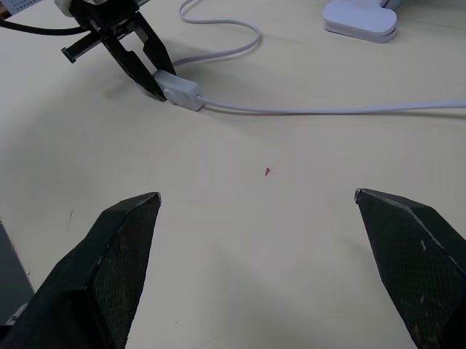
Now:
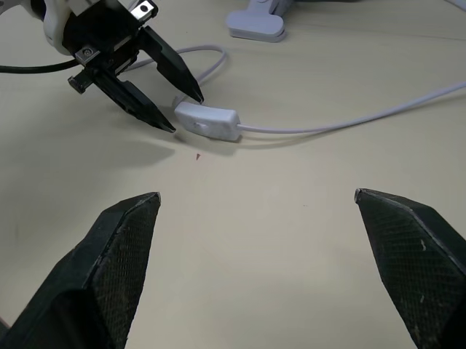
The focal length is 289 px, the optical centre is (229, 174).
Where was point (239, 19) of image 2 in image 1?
[340, 11]
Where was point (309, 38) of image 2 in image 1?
[427, 41]
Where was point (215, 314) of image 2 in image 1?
out of view
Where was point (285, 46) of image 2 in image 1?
[392, 49]
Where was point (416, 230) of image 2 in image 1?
on the gripper
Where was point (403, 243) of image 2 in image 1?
on the gripper
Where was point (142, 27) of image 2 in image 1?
moved
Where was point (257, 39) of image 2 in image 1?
[357, 37]
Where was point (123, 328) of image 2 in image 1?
on the gripper
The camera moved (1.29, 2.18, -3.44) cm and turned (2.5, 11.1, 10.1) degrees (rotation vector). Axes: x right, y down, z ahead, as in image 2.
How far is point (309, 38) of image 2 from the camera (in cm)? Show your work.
Match in image 1: (427, 41)
Lens distortion: small
Corrected for the turn = (427, 41) rotated by (-2.5, -11.1, -10.1) degrees = (330, 43)
Shift in x = 330 − 309 = 21 px
Pixels from centre = 330 − 229 = 101 px
Depth = (focal length × move right − pixels from centre × move ahead) / shift = (289 × 1.29 − 101 × (-3.44)) / 21 = (372.81 − (-347.44)) / 21 = 720.25 / 21 = 34.3 cm
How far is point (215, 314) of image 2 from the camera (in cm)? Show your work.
Match in image 1: out of view, so can't triangulate
Depth ≈ 15.3 cm
